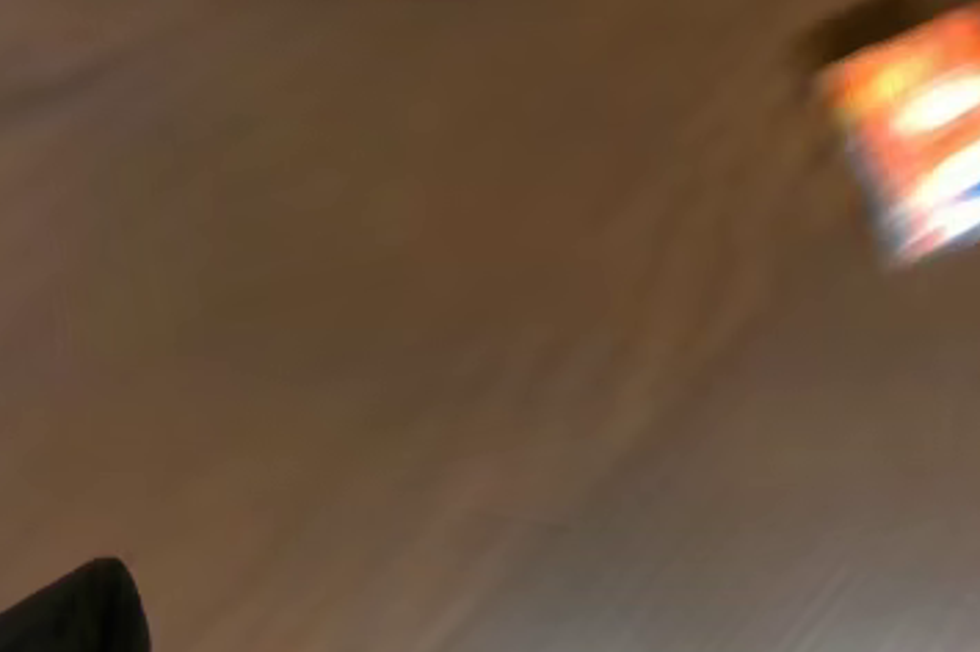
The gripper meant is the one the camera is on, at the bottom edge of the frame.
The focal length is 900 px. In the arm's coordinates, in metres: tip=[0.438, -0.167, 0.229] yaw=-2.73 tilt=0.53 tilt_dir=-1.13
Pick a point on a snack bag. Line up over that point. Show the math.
Snack bag: pixel (931, 103)
Where the gripper would land: (586, 449)
Offset right in the picture ≈ 0.128 m
Offset up in the picture ≈ 0.128 m
Picture right, in the arm's axes = (cos(yaw), sin(yaw)) = (cos(-2.73), sin(-2.73)) = (-0.916, -0.400)
Picture up, in the arm's axes = (-sin(yaw), cos(yaw)) = (0.400, -0.916)
Move = offset right · picture right + offset up · picture up = 0.128 · (-0.916, -0.400) + 0.128 · (0.400, -0.916) = (-0.066, -0.168) m
New position = tip + move = (0.438, -0.167) + (-0.066, -0.168) = (0.372, -0.335) m
Distance to move = √((-0.066)² + (-0.168)²) = 0.180 m
Lined up before moving (within 0.02 m)? 0.180 ≥ 0.02, so no
